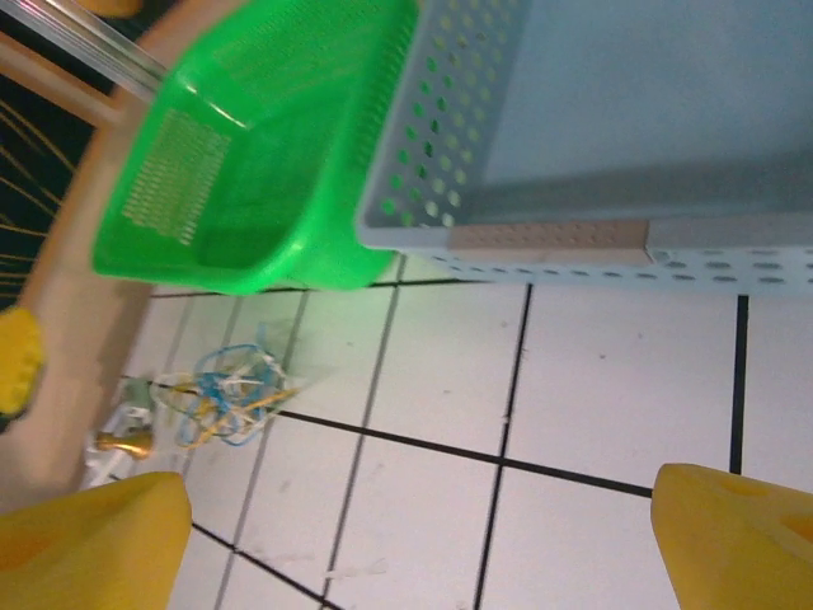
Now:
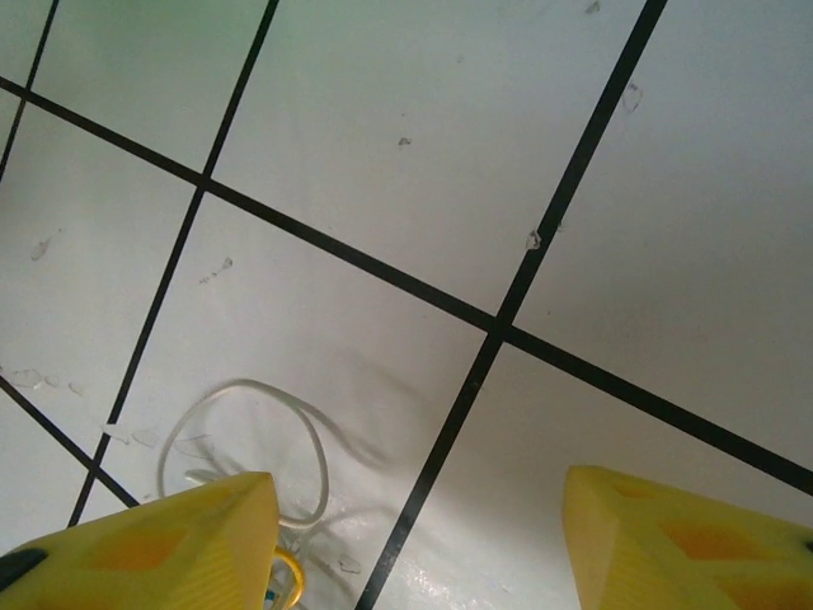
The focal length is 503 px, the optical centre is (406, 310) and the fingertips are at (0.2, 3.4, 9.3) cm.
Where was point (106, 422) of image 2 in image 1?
[326, 571]
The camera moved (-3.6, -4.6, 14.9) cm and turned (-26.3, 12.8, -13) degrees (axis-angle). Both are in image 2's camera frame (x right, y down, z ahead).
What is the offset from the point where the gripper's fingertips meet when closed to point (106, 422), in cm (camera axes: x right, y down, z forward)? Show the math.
In image 1: (326, 571)
Lens distortion: small
Without the rotation = (326, 571) rotated by (26.3, -12.8, 13) degrees = (189, 294)
Disparity in y = 294 - 422 = -128 px
Pixels from centre = 294 - 310 = -16 px
Depth = (focal length * move down - pixels from centre * move ahead) / disparity = (503 * (-4.6) - (-16) * 14.9) / (-128) = (-2313.8 - (-238.4)) / (-128) = -2075.4 / (-128) = 16.2 cm
Right of the camera ≈ -9.8 cm
Down from the camera ≈ 3.7 cm
From the fingertips = (right, down, depth) - fingertips = (-9.8, 3.7, 16.2) - (0.2, 3.4, 9.3) = (-10.0, 0.3, 6.9) cm
Between the fingers? no
